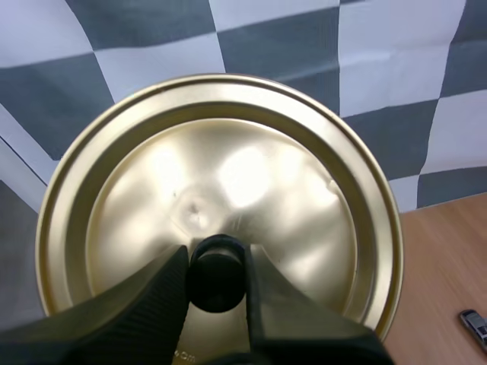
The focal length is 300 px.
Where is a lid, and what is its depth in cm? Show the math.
Pixel: (198, 157)
Opposite edges: (48, 187), (397, 213)
Size in the image = sqrt((397 - 48)^2 + (213 - 187)^2) = 350 px
Real size ≈ 16.4 cm
Distance = focal length * real size / size in the image = 300 * 16.4 / 350 = 14.1 cm
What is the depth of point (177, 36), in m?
0.355
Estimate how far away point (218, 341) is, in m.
0.135
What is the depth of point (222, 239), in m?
0.126
